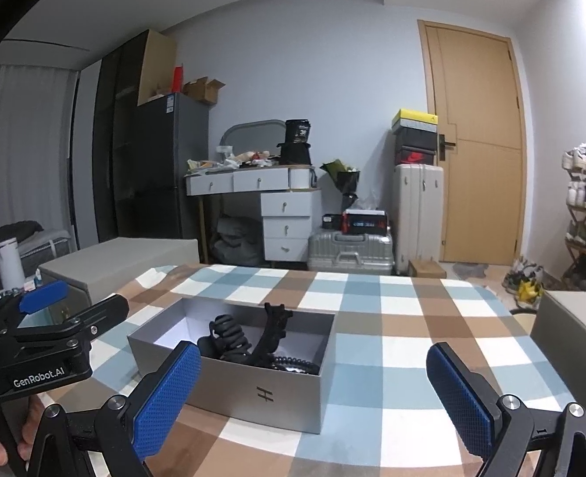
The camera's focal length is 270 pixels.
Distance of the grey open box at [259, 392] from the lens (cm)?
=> 17.3 centimeters
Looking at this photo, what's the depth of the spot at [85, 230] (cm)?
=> 242.0 centimeters
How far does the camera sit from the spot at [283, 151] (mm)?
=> 1765 millimeters
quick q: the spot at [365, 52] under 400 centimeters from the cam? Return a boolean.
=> True
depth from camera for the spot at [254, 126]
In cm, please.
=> 208.5 centimeters
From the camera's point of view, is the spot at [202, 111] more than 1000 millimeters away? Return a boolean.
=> True
